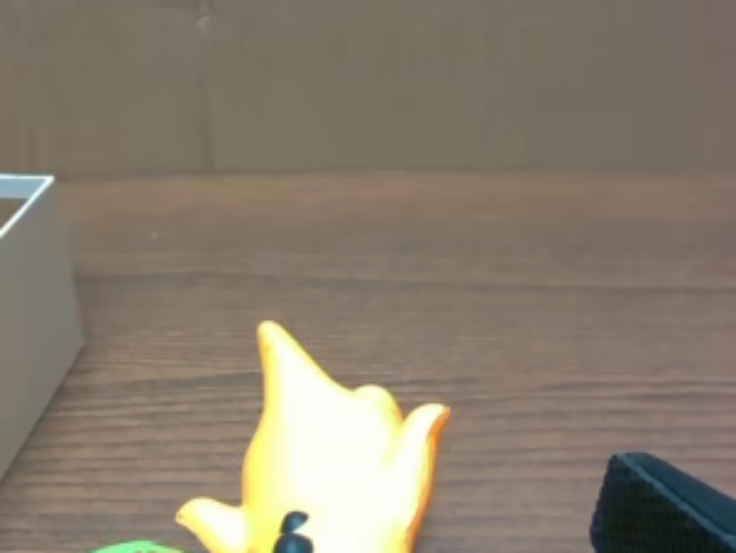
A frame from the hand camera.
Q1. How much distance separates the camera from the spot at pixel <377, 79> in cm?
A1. 59.5 cm

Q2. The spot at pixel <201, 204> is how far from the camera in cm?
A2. 58.2 cm

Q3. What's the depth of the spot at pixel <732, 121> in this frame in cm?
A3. 62.2 cm

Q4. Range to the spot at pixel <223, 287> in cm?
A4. 48.4 cm

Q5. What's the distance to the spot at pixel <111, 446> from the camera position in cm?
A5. 36.2 cm

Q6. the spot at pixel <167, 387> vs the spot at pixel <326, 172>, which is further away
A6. The spot at pixel <326, 172>

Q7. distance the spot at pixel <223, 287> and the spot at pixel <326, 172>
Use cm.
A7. 18.1 cm

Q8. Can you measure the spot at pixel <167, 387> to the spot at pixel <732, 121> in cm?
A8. 45.5 cm

